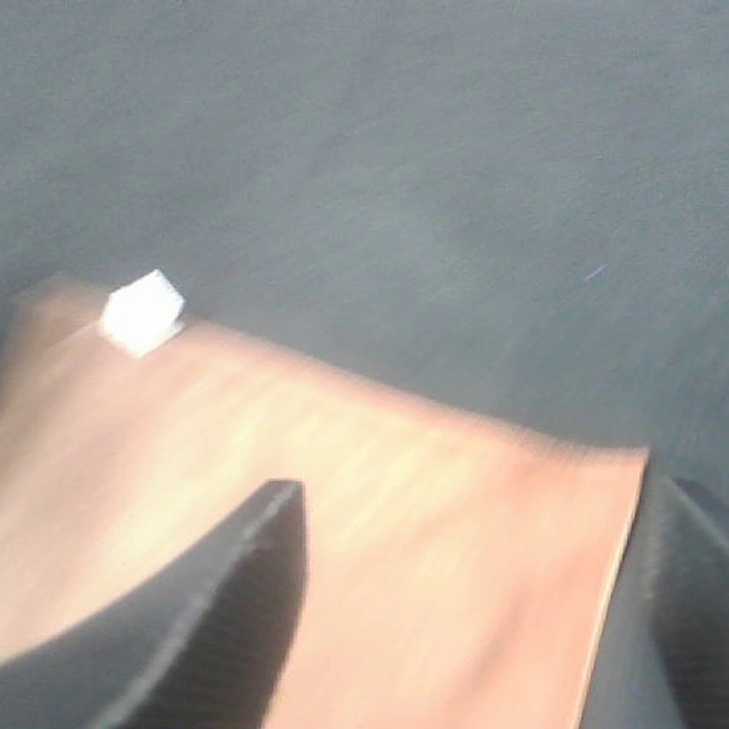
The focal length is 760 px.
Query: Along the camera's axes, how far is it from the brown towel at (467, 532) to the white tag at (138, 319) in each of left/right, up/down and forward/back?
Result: 0.177 meters left, 0.095 meters up, 0.078 meters forward
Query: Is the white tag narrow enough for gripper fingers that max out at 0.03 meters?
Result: no
